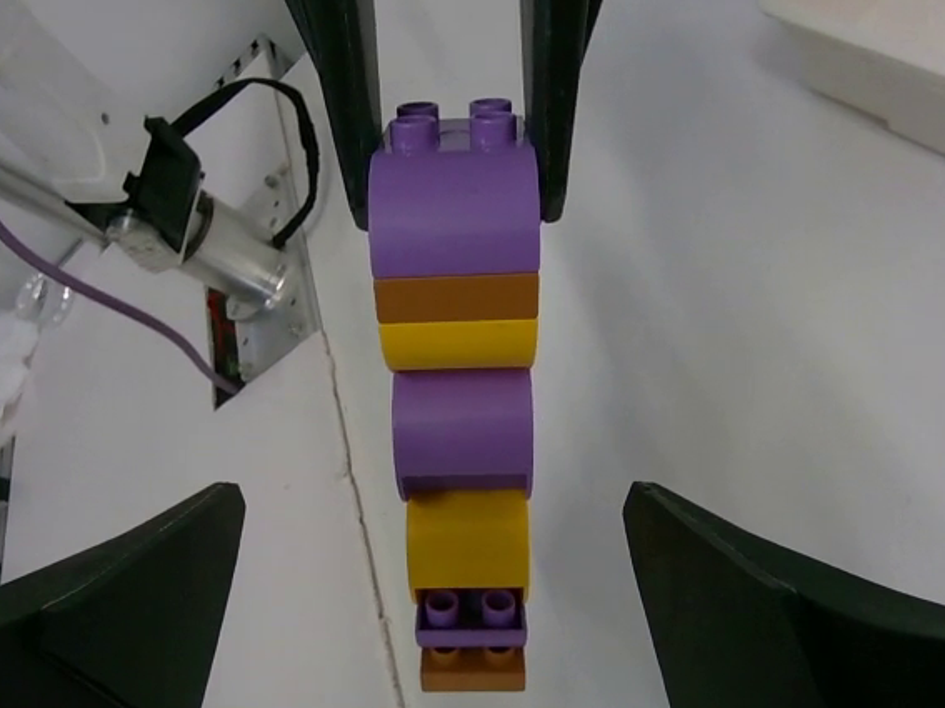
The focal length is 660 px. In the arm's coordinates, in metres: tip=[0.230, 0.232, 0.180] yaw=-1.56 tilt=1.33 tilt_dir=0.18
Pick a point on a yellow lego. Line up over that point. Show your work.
Yellow lego: pixel (467, 537)
Spot straight below the gripper: (462, 514)
Error right in the picture ~ -0.002 m
Error up in the picture ~ -0.004 m
Picture right, in the arm's axes = (cos(yaw), sin(yaw)) = (cos(-1.56), sin(-1.56)) = (0.011, -1.000)
Picture up, in the arm's axes = (-sin(yaw), cos(yaw)) = (1.000, 0.011)
Move = error right * picture right + error up * picture up = -0.002 * (0.011, -1.000) + (-0.004) * (1.000, 0.011) = (-0.004, 0.002) m
New position = tip + move = (0.230, 0.232) + (-0.004, 0.002) = (0.226, 0.234) m
Length of the move = sqrt((-0.004)**2 + 0.002**2) = 0.004 m
Lined up to begin with (within 0.02 m)? 0.004 < 0.02, so yes
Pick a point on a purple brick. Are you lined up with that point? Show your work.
Purple brick: pixel (462, 425)
Spot straight below the gripper: (462, 514)
Error right in the picture ~ 0.012 m
Error up in the picture ~ 0.014 m
Picture right, in the arm's axes = (cos(yaw), sin(yaw)) = (cos(-1.56), sin(-1.56)) = (0.011, -1.000)
Picture up, in the arm's axes = (-sin(yaw), cos(yaw)) = (1.000, 0.011)
Move = error right * picture right + error up * picture up = 0.012 * (0.011, -1.000) + 0.014 * (1.000, 0.011) = (0.014, -0.012) m
New position = tip + move = (0.230, 0.232) + (0.014, -0.012) = (0.244, 0.220) m
Length of the move = sqrt(0.014**2 + (-0.012)**2) = 0.018 m
Lined up (within 0.02 m)? 0.018 < 0.02, so yes
